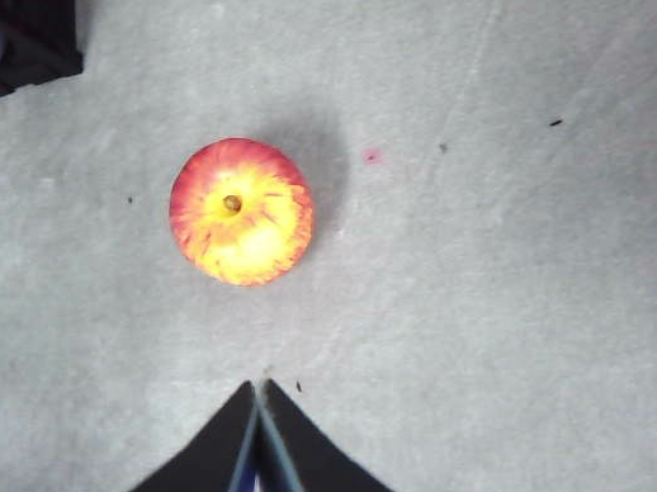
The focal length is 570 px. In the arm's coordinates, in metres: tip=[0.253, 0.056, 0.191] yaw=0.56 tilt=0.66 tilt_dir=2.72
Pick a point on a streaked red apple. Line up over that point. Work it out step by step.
Streaked red apple: pixel (240, 211)
Spot straight below the gripper: (395, 389)
Gap right in the image ≈ -0.061 m
Gap up in the image ≈ 0.084 m
Image right, in the arm's axes = (cos(yaw), sin(yaw)) = (cos(0.56), sin(0.56)) = (0.847, 0.531)
Image up, in the arm's axes = (-sin(yaw), cos(yaw)) = (-0.531, 0.847)
Move = gap right × image right + gap up × image up = -0.061 × (0.847, 0.531) + 0.084 × (-0.531, 0.847) = (-0.096, 0.039) m
Goal = tip + move = (0.253, 0.056) + (-0.096, 0.039) = (0.157, 0.095) m
Distance to move = √((-0.096)² + 0.039²) = 0.104 m
Lined up before moving (within 0.02 m)? 0.104 ≥ 0.02, so no
